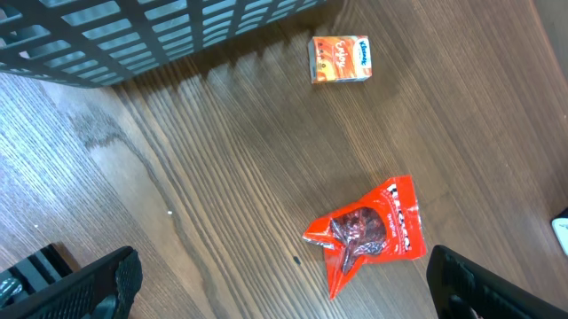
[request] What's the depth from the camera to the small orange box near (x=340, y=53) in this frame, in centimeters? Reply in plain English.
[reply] About 34.6 cm.
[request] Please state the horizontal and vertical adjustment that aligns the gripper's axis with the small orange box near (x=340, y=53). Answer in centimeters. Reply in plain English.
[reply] You'd move 6.7 cm right and 3.5 cm up.
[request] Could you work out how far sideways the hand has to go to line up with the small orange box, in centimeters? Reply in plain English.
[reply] My estimate is 6.7 cm right.
